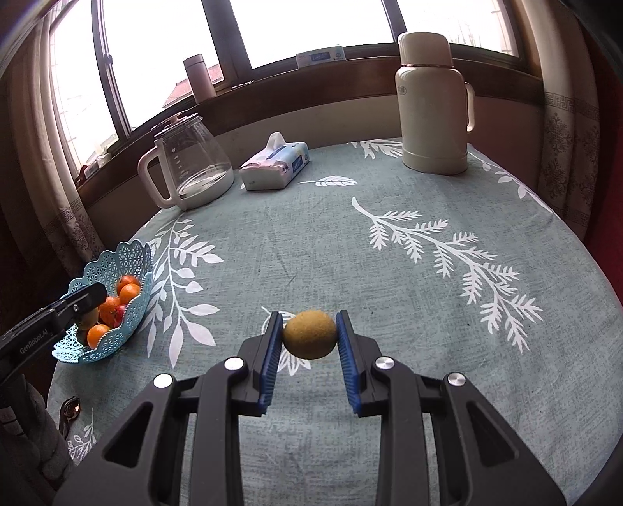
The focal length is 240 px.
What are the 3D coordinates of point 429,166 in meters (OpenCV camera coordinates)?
(0.197, -0.149, 0.338)

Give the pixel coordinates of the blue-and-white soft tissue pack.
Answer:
(275, 162)

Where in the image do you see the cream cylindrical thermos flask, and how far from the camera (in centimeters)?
[430, 105], 27.6 centimeters

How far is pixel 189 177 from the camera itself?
0.45 m

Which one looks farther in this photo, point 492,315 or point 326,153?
point 326,153

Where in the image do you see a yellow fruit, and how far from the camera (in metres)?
(310,334), 0.107 metres

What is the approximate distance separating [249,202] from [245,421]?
1.073 ft

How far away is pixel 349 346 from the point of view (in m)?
0.09

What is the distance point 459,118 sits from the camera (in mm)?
277

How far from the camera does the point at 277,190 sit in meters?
0.40

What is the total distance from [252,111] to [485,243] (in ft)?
2.04

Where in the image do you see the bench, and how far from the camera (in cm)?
(312, 241), 27.4 cm

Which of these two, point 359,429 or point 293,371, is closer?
point 359,429

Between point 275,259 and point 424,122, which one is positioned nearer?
point 275,259

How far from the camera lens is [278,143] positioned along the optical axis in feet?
1.47

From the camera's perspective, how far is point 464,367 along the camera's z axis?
0.13m

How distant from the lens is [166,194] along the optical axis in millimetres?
702

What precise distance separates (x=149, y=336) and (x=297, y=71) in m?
0.64

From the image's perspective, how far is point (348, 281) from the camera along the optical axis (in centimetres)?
21.7

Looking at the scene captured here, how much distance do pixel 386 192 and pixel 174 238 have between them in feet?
1.16

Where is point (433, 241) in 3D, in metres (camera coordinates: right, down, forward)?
(0.130, -0.016, 0.226)
